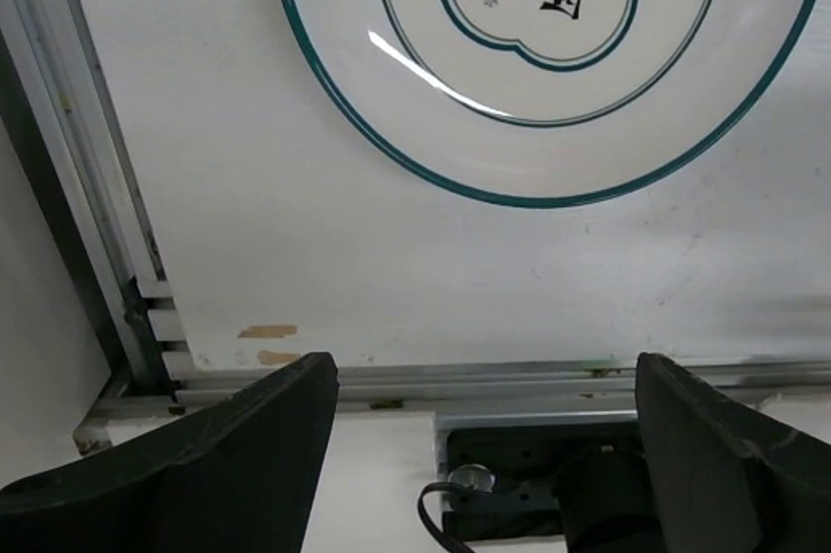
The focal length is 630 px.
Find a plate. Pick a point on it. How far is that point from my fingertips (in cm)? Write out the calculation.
Where the fingertips would meet: pixel (481, 367), depth ≈ 14.9 cm
Plate: pixel (539, 55), depth ≈ 25.4 cm
Ahead = object depth − fingertip depth = 25.4 − 14.9 = 10.5 cm
Right of the fingertips ≈ 1.9 cm
Down from the fingertips ≈ -11.4 cm
Total distance = √(ahead² + right² + down²) = √(10.5² + 1.9² + (-11.4)²) = 15.6 cm
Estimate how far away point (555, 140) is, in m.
0.269
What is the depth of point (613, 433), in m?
0.397
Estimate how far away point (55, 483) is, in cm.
7.5
